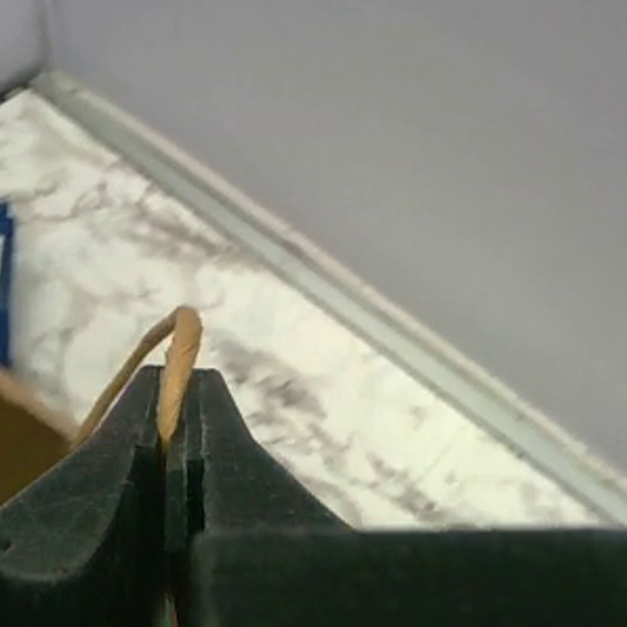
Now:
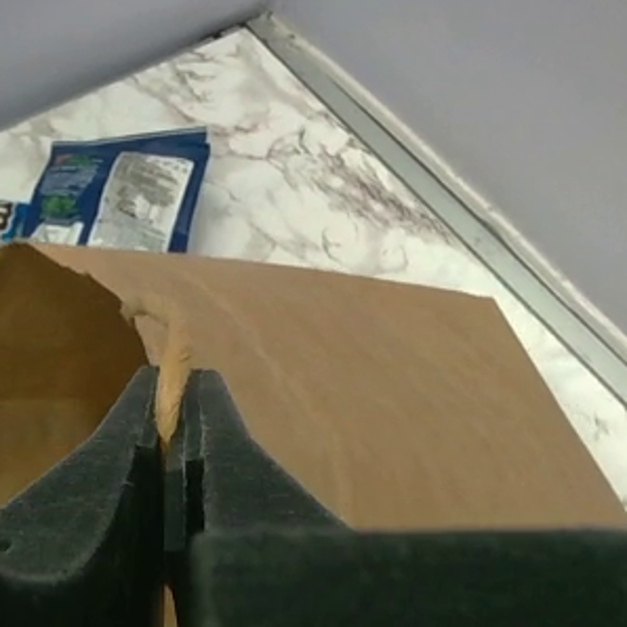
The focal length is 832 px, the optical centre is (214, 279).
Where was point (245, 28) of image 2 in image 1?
[28, 88]
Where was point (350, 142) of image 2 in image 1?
[149, 188]
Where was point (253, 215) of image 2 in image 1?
[70, 276]
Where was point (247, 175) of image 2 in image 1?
[57, 237]
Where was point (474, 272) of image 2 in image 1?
[284, 293]
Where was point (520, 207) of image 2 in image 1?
[314, 226]
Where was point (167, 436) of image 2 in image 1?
on the gripper
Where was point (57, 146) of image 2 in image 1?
out of view
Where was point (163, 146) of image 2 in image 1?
out of view
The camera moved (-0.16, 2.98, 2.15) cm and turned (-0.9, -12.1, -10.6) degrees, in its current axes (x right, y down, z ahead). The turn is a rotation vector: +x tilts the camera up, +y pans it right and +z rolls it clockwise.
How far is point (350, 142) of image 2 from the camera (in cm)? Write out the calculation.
In image 1: (149, 188)
Lens distortion: small
Corrected for the turn = (149, 188) rotated by (0.9, 12.1, 10.6) degrees = (344, 180)
Disparity in y = 180 - 142 = 38 px
Pixels from centre = 180 - 279 = -99 px
Depth = (focal length * move down - pixels from centre * move ahead) / disparity = (832 * 2.98 - (-99) * 2.15) / 38 = (2479.36 - (-212.85)) / 38 = 2692.21 / 38 = 70.8 cm
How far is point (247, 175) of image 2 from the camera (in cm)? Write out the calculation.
In image 1: (57, 237)
Lens distortion: small
Corrected for the turn = (57, 237) rotated by (0.9, 12.1, 10.6) degrees = (245, 213)
Disparity in y = 213 - 175 = 38 px
Pixels from centre = 213 - 279 = -66 px
Depth = (focal length * move down - pixels from centre * move ahead) / disparity = (832 * 2.98 - (-66) * 2.15) / 38 = (2479.36 - (-141.9)) / 38 = 2621.26 / 38 = 69.0 cm
